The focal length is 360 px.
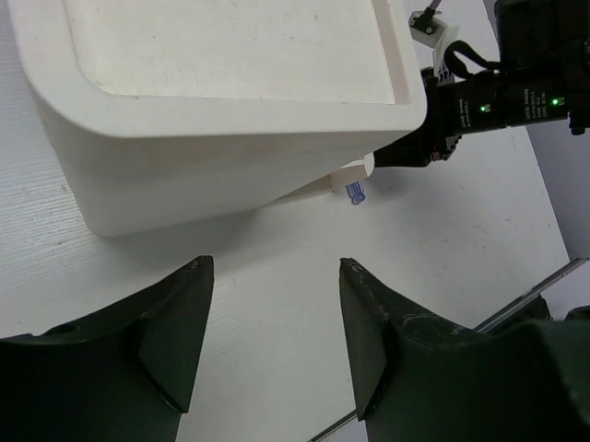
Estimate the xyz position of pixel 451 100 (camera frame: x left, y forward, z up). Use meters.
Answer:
(-0.167, 0.368, 0.127)

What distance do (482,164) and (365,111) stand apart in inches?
21.08

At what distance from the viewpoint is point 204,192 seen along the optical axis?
0.783 ft

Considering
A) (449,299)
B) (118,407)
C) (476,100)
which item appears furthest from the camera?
(449,299)

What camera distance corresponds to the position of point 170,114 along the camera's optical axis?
121 millimetres

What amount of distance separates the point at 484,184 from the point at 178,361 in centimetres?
63.9

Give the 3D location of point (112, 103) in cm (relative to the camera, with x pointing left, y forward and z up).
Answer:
(5.4, 11.1, 3.7)

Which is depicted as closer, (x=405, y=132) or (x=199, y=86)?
(x=199, y=86)

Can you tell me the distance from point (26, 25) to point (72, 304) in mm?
292

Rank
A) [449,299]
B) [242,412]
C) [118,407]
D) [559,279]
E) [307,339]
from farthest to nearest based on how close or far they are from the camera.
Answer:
1. [559,279]
2. [449,299]
3. [307,339]
4. [242,412]
5. [118,407]

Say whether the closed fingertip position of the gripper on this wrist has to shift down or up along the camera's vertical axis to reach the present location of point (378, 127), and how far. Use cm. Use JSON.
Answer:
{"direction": "up", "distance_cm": 6.6}

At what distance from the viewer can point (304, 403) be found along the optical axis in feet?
1.367

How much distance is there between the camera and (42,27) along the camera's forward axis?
0.104 m

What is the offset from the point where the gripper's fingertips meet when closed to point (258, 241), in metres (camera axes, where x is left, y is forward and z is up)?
(0.029, 0.272, -0.003)

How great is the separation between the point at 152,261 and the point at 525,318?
599 mm

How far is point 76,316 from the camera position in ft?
1.090

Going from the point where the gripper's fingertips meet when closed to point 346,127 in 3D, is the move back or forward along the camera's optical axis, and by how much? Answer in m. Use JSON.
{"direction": "forward", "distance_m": 0.019}

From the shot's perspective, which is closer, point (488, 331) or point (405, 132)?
point (405, 132)

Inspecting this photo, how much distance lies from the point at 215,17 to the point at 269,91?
42 mm

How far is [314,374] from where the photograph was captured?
0.427 m

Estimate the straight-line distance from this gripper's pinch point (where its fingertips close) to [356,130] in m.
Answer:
0.076

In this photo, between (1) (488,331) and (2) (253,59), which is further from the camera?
(1) (488,331)

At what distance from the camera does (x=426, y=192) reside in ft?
1.809

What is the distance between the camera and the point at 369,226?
1.621ft

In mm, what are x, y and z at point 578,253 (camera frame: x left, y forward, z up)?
(-592, 729, -59)

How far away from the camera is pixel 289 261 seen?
17.09 inches
